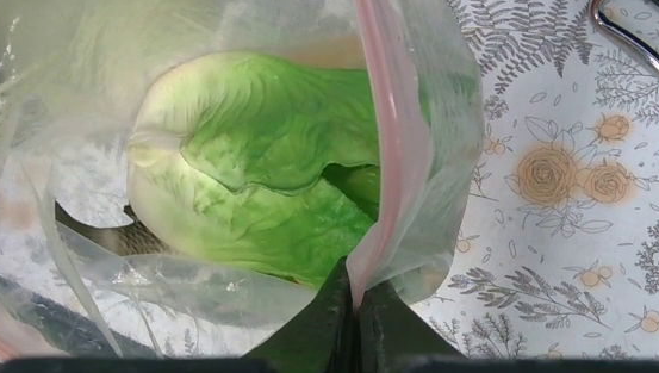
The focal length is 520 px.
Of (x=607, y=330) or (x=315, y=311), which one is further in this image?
(x=607, y=330)

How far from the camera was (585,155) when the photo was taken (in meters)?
0.35

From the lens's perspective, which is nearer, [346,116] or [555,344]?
[346,116]

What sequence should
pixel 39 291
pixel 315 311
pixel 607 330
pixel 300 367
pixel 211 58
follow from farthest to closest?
1. pixel 607 330
2. pixel 211 58
3. pixel 39 291
4. pixel 315 311
5. pixel 300 367

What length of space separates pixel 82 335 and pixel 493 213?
28.6cm

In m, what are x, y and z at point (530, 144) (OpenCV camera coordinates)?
(0.146, -0.030, 0.366)

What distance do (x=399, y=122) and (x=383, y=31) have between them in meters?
0.02

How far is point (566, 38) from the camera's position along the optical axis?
36.7 cm

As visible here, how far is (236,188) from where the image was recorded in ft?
0.58

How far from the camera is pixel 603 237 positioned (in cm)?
34.5

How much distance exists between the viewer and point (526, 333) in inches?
13.90

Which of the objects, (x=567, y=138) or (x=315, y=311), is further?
(x=567, y=138)

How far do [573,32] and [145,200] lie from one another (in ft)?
1.07

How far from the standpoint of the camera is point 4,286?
0.496 feet

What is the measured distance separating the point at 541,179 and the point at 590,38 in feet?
0.35

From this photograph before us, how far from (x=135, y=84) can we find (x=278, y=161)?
0.05 m

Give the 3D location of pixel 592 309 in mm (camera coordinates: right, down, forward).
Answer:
(182, 85, 341)

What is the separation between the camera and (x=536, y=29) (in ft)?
1.23

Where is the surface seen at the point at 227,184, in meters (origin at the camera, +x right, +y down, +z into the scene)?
(-0.034, -0.001, 0.178)

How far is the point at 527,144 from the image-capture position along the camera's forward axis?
0.37m

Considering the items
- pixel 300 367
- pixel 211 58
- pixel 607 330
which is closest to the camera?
pixel 300 367

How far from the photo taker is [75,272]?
0.17 metres

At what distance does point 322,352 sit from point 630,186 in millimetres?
338
